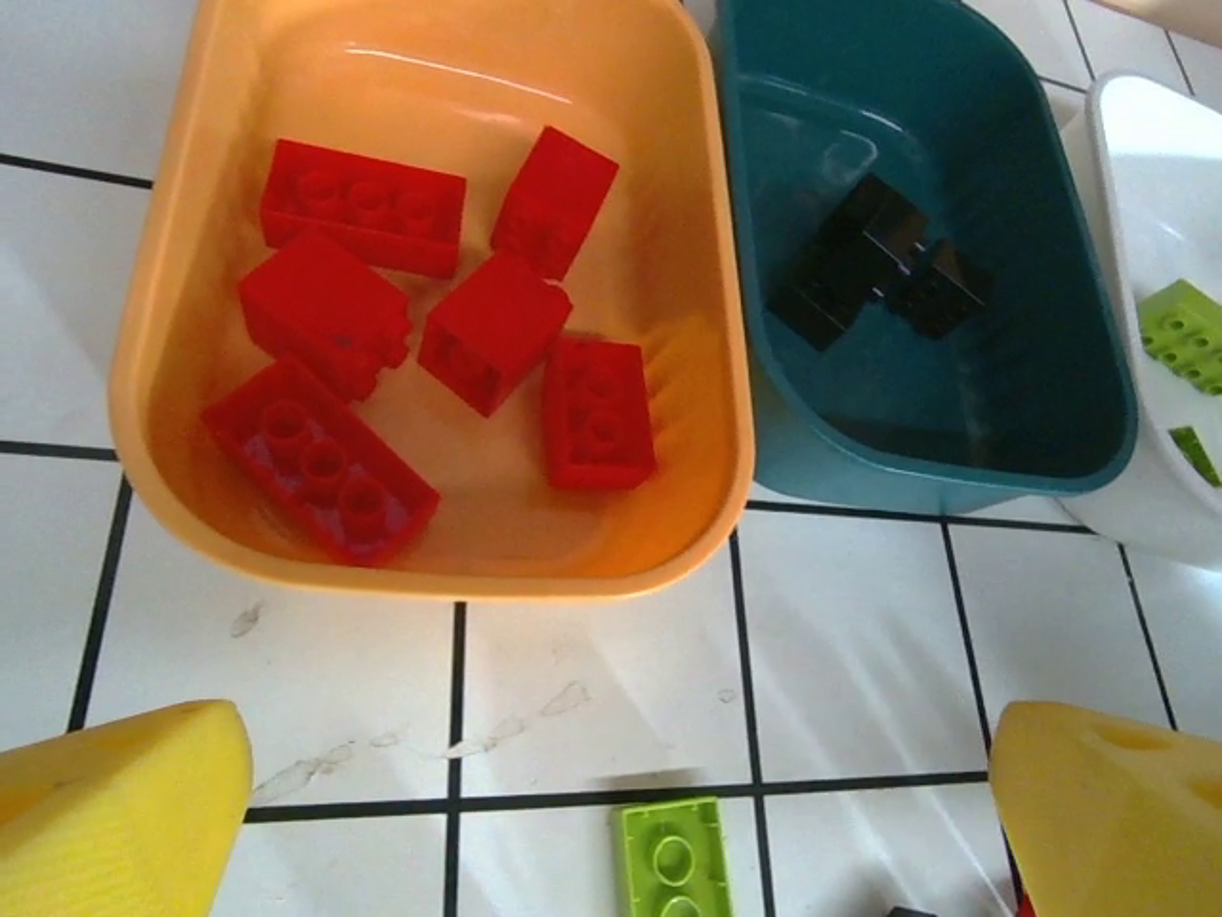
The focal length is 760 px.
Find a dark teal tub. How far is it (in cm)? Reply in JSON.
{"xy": [917, 469], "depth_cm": 23.4}
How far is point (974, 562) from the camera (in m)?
0.312
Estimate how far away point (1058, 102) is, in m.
0.467
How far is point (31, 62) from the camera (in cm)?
26.1
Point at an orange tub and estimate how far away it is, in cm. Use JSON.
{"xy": [430, 554], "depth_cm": 24.0}
